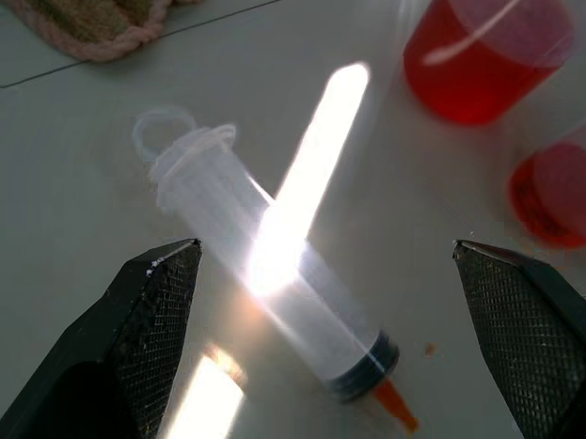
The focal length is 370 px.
Which is further off, the surface at 414,96 or the surface at 222,347?
[A] the surface at 222,347 [B] the surface at 414,96
=> B
Need depth of the surface at 58,14 from the camera.
[A] 231 millimeters [B] 111 millimeters
=> A
Along the viewing direction, how far away is the surface at 136,306?
[A] 63 millimeters [B] 136 millimeters
=> A
